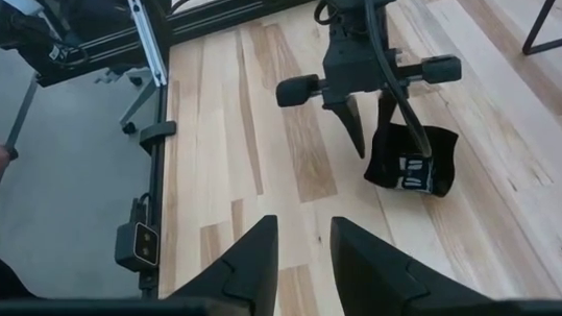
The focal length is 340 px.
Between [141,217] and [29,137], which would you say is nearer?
[141,217]

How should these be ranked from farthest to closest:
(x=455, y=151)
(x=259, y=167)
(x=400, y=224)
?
(x=259, y=167), (x=455, y=151), (x=400, y=224)

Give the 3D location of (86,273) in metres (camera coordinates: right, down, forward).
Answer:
(-0.811, 0.481, 1.357)

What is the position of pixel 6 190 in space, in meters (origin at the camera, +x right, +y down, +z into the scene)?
(-1.487, 0.175, 1.767)

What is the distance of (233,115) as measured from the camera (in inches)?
20.70

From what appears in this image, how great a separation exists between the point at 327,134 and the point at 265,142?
8.8 cm

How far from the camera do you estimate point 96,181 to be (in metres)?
1.639

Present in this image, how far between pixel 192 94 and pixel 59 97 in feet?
6.649

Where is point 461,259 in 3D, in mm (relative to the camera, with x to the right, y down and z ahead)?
(179, 101, 337)

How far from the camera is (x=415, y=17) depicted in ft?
1.806

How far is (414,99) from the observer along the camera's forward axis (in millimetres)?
461

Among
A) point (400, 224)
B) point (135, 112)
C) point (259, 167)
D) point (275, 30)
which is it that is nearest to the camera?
point (400, 224)

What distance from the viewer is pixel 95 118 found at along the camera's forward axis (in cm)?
192.2

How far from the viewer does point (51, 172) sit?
69.24 inches

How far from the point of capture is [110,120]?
73.83 inches

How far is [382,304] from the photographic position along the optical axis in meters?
0.068

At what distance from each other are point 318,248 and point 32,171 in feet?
6.547

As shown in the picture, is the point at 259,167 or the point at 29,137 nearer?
the point at 259,167

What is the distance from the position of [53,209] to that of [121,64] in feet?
4.249

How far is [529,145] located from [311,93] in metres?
0.252

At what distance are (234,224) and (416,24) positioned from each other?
16.35 inches

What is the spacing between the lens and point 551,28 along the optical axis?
1.551 ft
